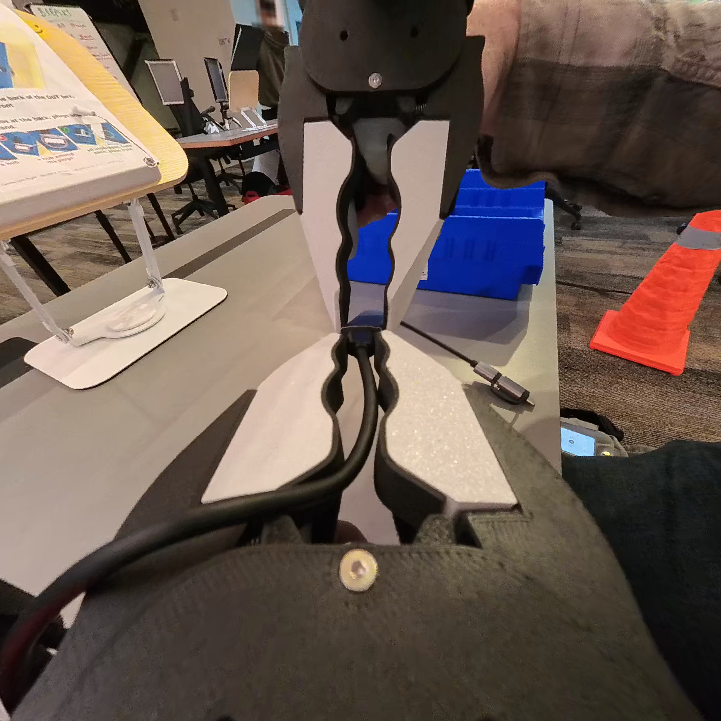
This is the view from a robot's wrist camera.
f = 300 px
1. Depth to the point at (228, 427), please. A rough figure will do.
about 3 inches
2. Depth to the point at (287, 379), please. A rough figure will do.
about 4 inches
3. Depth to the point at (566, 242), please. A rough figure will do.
about 81 inches
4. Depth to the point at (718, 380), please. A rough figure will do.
about 44 inches
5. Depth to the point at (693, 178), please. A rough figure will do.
about 8 inches
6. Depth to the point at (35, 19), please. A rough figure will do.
about 14 inches
